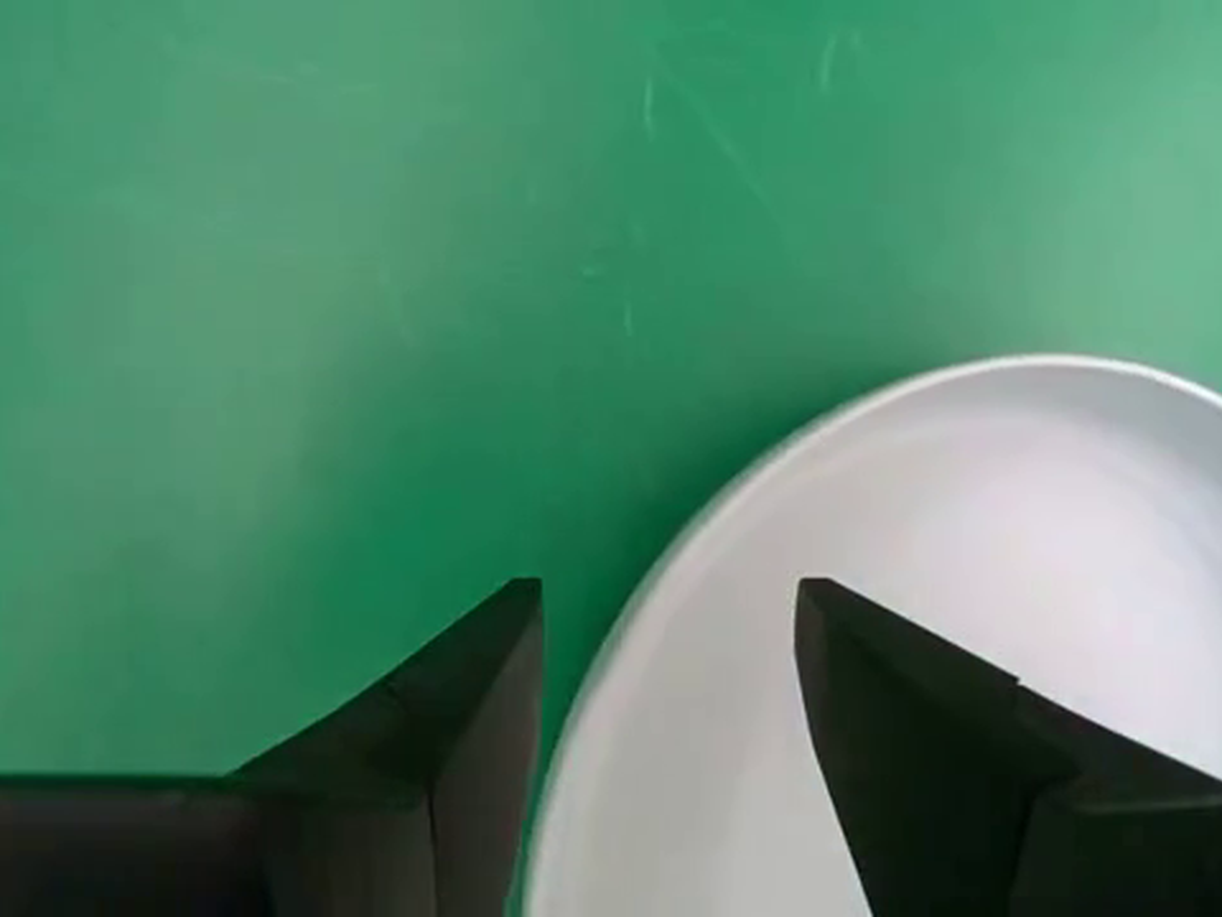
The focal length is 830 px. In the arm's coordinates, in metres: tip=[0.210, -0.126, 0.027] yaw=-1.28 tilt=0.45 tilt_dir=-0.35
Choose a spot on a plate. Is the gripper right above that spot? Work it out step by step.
Plate: pixel (1055, 500)
Where the gripper would land: (588, 577)
Error right in the image ≈ 0.097 m
Error up in the image ≈ 0.012 m
Image right, in the arm's axes = (cos(yaw), sin(yaw)) = (cos(-1.28), sin(-1.28)) = (0.287, -0.958)
Image up, in the arm's axes = (-sin(yaw), cos(yaw)) = (0.958, 0.287)
Move = error right * image right + error up * image up = 0.097 * (0.287, -0.958) + 0.012 * (0.958, 0.287) = (0.039, -0.089) m
Goal = tip + move = (0.210, -0.126) + (0.039, -0.089) = (0.249, -0.215) m
Distance to move = sqrt(0.039^2 + (-0.089)^2) = 0.097 m
Lined up (within 0.02 m)? 0.097 >= 0.02, so no
